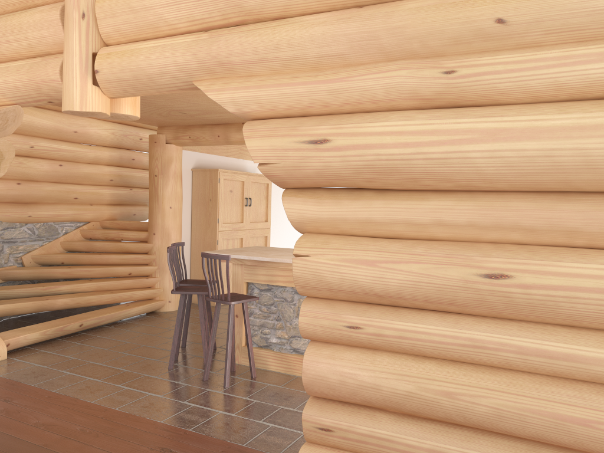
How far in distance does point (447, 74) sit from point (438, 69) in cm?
7

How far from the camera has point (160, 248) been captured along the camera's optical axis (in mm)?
8614

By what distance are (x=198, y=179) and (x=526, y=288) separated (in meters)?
7.15

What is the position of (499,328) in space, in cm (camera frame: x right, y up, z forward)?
(117, -60, 309)

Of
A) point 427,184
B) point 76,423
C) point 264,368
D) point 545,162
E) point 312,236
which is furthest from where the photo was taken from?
point 264,368

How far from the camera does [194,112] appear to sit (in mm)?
7098

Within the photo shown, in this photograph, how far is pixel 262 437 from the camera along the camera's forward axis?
13.4 ft

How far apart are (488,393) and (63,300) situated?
5992mm

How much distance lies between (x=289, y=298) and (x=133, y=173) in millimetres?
5300

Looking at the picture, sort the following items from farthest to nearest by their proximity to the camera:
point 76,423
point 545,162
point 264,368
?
1. point 264,368
2. point 76,423
3. point 545,162

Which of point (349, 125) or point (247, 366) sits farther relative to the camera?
point (247, 366)

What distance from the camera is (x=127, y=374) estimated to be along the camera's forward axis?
18.0 feet

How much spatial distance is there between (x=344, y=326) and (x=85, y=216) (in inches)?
262

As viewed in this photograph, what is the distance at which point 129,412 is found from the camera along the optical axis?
4.52 meters

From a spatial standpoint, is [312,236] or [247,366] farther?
[247,366]

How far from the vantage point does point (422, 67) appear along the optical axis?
328 centimetres

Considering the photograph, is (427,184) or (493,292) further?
(427,184)

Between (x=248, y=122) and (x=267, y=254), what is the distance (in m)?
2.28

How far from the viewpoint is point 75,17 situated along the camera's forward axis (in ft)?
14.9

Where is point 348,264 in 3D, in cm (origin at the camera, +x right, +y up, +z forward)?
(31, -25, 345)

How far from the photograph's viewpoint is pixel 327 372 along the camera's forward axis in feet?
11.6

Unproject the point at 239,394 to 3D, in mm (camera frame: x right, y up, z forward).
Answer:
(-596, -1607, 5008)

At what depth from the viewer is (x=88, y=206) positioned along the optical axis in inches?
349
